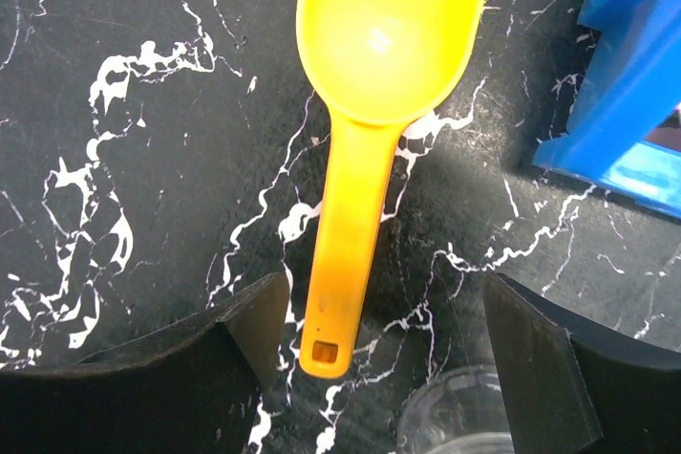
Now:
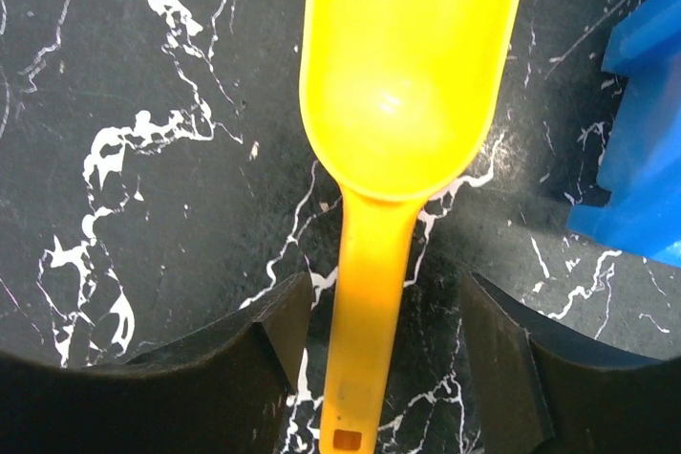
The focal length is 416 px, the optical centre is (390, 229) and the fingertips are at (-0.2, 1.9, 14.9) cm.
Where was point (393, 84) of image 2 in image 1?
[382, 22]
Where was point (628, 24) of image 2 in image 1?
out of view
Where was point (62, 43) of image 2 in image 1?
out of view
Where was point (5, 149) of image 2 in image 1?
[14, 71]
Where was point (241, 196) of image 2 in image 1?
[238, 127]
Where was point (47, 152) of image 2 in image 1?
[54, 76]
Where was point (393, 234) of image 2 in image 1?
[375, 156]
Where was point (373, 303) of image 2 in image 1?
[353, 225]
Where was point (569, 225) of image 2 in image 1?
[535, 159]
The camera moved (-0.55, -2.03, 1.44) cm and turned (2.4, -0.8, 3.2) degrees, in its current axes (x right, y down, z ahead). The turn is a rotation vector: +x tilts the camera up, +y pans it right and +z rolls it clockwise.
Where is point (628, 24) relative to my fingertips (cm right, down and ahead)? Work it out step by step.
In image 1: out of view, so can't triangulate
Depth by eye ≈ 13.3 cm
Right of the camera ≈ 7.7 cm
Down from the camera ≈ -6.7 cm
Offset = (right, down, depth) − fingertips = (7.7, -6.7, 13.3) − (-0.2, 1.9, 14.9) = (7.9, -8.6, -1.6) cm
Between the fingers? no
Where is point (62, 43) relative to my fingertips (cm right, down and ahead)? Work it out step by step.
In image 1: out of view, so can't triangulate
Depth by eye ≈ 17.3 cm
Right of the camera ≈ -13.9 cm
Down from the camera ≈ -7.9 cm
Offset = (right, down, depth) − fingertips = (-13.9, -7.9, 17.3) − (-0.2, 1.9, 14.9) = (-13.7, -9.8, 2.4) cm
Between the fingers? no
